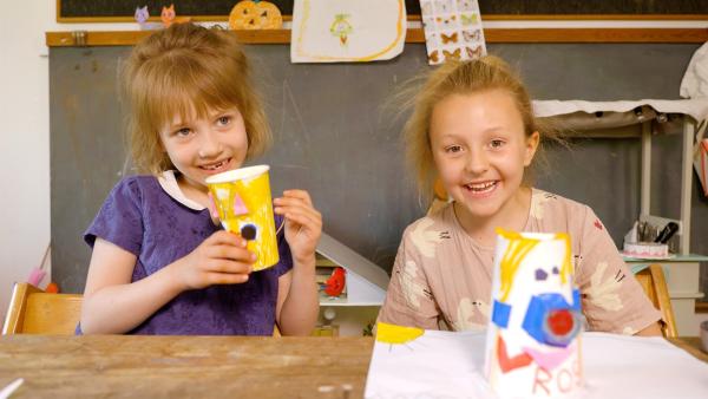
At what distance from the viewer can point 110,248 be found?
905 millimetres

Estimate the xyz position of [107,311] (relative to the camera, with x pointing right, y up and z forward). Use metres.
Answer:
(-0.37, -0.17, 0.83)

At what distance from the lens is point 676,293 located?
1.83 m

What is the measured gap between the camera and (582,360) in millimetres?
529

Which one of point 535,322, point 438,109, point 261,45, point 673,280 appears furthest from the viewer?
point 261,45

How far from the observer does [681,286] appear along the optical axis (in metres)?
1.86

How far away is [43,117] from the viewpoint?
241 centimetres

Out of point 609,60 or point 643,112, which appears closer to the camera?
point 643,112

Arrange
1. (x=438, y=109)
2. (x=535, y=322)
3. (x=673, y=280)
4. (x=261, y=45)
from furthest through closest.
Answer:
(x=261, y=45), (x=673, y=280), (x=438, y=109), (x=535, y=322)

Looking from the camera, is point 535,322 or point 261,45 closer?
point 535,322

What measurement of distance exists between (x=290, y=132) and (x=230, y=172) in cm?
170

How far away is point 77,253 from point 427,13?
5.91 feet

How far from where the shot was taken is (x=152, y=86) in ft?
2.95

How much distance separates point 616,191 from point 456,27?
970 mm

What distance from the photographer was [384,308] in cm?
103

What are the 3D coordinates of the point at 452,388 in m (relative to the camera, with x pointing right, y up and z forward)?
(0.09, -0.17, 0.48)

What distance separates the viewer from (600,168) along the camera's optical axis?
7.68ft

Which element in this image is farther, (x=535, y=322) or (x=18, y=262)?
(x=18, y=262)

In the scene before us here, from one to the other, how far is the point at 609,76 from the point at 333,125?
1.18 metres

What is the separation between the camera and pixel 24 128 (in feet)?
7.95

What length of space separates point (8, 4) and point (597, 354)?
8.84ft

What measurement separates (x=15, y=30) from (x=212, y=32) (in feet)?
6.12

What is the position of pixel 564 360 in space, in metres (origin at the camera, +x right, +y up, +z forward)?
(0.17, -0.13, 0.45)
